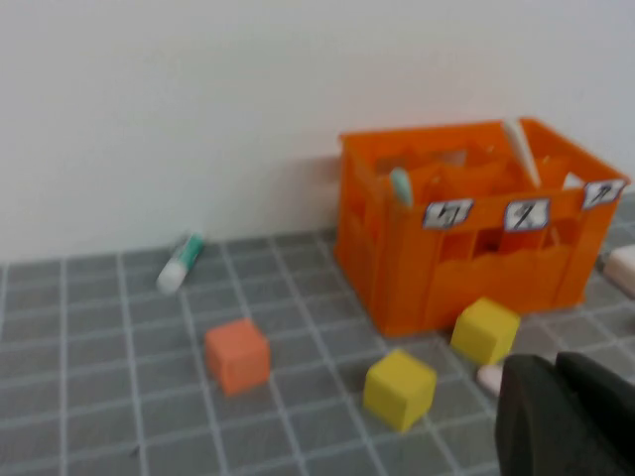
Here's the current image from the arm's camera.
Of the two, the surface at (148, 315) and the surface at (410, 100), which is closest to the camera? The surface at (148, 315).
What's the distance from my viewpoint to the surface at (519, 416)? Approximately 9.8 centimeters.
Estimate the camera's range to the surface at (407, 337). Approximately 50.1 centimeters.
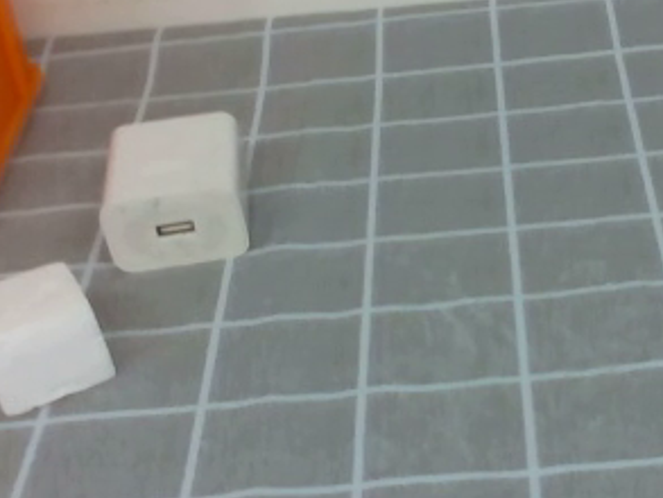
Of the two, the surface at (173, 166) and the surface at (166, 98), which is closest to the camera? The surface at (173, 166).
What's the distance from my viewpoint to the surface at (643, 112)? Approximately 54.3 centimeters.
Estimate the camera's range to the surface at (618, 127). Approximately 53.6 centimeters.
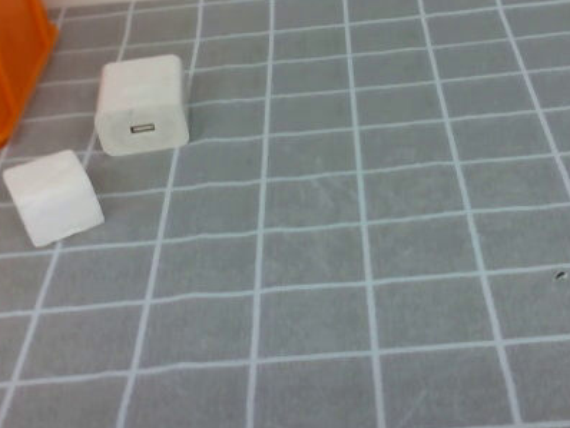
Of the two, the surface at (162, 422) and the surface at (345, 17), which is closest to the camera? The surface at (162, 422).
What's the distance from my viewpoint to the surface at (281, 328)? Approximately 37.1 centimeters.
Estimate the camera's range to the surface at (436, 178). Approximately 44.4 centimeters.
